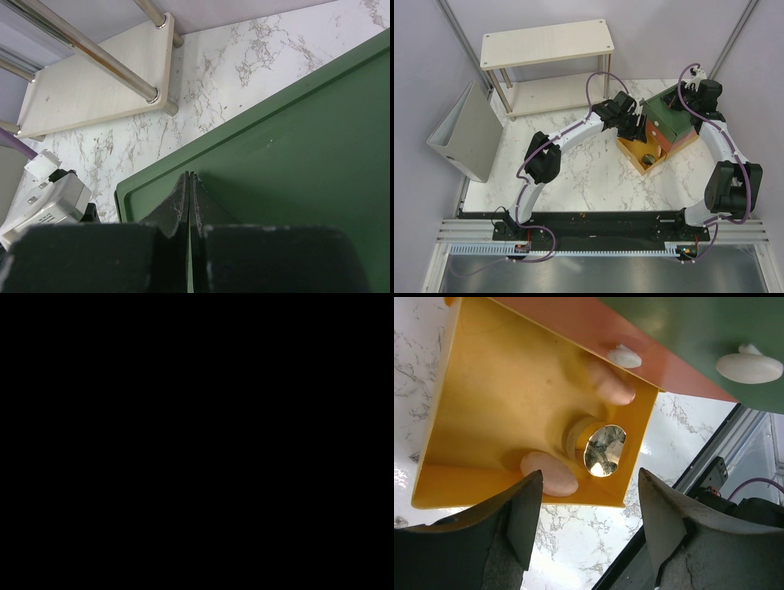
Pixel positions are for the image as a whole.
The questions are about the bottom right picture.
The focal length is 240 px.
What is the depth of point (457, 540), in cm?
5.5
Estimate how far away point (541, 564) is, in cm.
29.2
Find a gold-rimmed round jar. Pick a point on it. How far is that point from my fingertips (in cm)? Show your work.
Where the fingertips would meet: pixel (589, 474), depth ≈ 14.9 cm
Gold-rimmed round jar: pixel (604, 449), depth ≈ 23.6 cm
Forward = object depth - fingertip depth = 23.6 - 14.9 = 8.7 cm
Right of the fingertips ≈ 1.4 cm
Down from the fingertips ≈ -1.3 cm
Distance = √(forward² + right² + down²) = √(8.7² + 1.4² + (-1.3)²) = 8.9 cm
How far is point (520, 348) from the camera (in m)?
0.210
